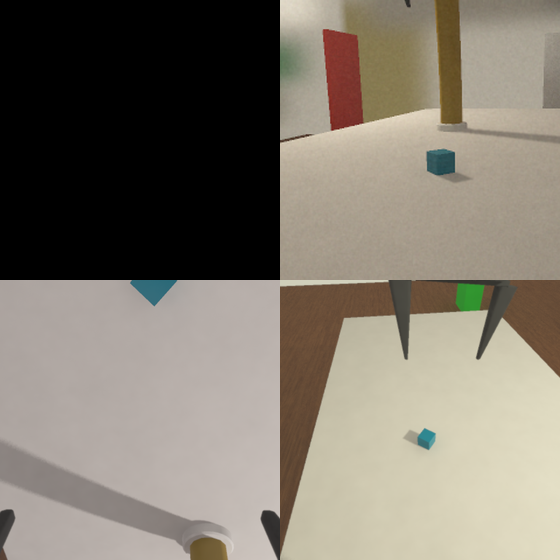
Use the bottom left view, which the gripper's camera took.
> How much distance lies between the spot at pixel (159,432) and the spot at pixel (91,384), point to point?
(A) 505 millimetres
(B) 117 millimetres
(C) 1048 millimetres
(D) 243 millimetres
B
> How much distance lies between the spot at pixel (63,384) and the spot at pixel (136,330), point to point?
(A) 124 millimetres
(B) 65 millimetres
A
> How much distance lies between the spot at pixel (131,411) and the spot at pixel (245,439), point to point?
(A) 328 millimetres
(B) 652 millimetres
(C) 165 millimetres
C
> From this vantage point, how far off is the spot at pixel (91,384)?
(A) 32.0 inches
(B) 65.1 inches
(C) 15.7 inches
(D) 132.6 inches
C
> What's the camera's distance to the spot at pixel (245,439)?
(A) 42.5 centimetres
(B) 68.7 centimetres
A
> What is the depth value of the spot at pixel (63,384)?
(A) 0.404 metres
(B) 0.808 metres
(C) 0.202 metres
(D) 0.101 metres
A
